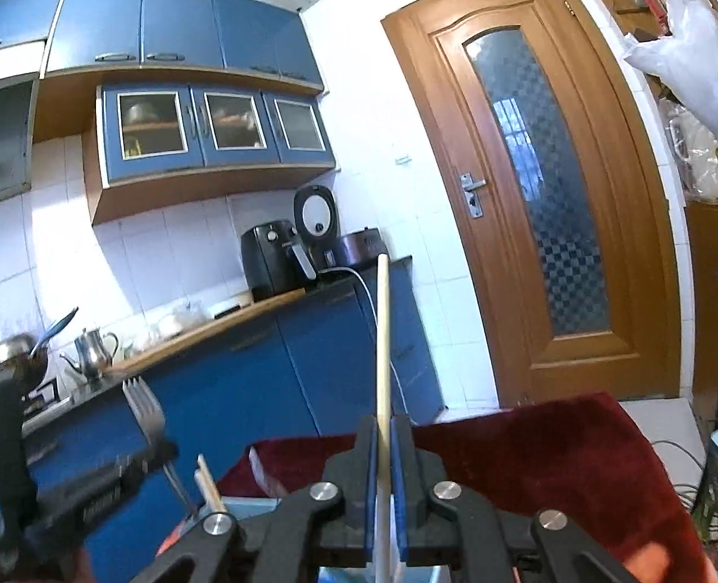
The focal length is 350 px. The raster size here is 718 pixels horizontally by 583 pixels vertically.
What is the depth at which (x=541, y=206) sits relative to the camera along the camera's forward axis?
1147 millimetres

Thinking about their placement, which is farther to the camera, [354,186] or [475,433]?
[354,186]

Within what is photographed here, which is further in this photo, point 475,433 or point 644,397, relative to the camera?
point 644,397

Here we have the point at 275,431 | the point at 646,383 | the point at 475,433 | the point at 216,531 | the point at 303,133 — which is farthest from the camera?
the point at 303,133

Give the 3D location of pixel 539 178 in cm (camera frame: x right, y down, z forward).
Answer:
(66.3, -44.8, 112.3)

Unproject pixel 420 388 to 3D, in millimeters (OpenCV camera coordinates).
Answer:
(271, 427, 1471)

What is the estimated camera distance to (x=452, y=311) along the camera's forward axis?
4.896 ft

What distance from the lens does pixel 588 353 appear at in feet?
3.76

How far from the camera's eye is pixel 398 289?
1.48 meters

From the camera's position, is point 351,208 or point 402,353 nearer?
point 402,353

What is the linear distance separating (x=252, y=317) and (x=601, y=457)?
82.2 centimetres

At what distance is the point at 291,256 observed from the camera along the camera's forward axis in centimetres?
124.9

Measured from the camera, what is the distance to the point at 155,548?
20.58 inches

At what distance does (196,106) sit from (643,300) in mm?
1815

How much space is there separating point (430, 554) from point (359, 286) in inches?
47.66

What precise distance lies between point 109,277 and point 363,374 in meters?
1.01

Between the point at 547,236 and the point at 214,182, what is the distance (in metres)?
1.29

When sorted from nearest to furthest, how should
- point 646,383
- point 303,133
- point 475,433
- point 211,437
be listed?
point 475,433
point 211,437
point 646,383
point 303,133

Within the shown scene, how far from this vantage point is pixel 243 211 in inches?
59.98

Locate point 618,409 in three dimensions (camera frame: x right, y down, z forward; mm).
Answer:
(312, 132, 308)

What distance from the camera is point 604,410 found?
0.32 m

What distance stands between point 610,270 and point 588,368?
1.364 ft

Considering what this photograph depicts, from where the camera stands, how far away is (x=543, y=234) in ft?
3.84
